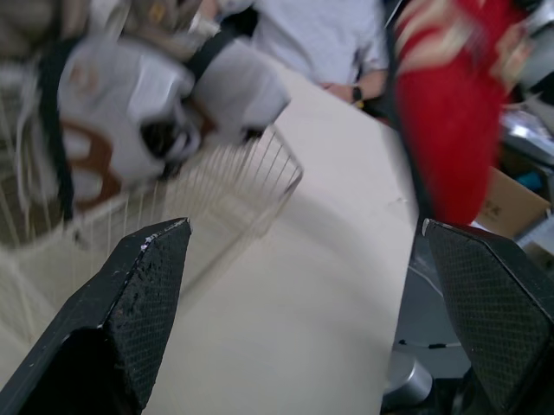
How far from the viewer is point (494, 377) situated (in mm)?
70

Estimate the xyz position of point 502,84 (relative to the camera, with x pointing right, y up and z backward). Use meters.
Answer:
(0.116, 0.062, -0.177)

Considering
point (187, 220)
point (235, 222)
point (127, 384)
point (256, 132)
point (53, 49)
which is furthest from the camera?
point (235, 222)

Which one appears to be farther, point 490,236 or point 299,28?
point 299,28

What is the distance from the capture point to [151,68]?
17.8 centimetres

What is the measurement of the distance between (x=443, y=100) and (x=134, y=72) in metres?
0.16

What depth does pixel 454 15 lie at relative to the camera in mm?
166

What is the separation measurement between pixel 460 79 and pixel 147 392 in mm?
183

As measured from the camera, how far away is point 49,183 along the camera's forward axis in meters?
0.22

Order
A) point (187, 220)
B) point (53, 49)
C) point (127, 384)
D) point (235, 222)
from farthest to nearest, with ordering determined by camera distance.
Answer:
1. point (235, 222)
2. point (53, 49)
3. point (187, 220)
4. point (127, 384)

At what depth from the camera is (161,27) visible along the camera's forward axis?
0.23m

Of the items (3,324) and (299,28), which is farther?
(299,28)

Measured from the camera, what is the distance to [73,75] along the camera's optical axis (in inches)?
6.77

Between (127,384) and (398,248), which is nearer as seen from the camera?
(127,384)

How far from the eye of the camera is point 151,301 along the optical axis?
0.234ft

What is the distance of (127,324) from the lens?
0.203 ft

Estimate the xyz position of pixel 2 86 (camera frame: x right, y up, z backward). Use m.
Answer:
(-0.142, 0.060, -0.172)

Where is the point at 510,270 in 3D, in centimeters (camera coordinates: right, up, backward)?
(4.5, -1.3, -6.7)

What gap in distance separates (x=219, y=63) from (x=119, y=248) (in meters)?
0.17

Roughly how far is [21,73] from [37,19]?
28 mm

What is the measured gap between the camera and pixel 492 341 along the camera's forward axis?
0.233 feet

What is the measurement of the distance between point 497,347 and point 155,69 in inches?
7.26

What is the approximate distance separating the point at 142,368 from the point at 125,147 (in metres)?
0.15
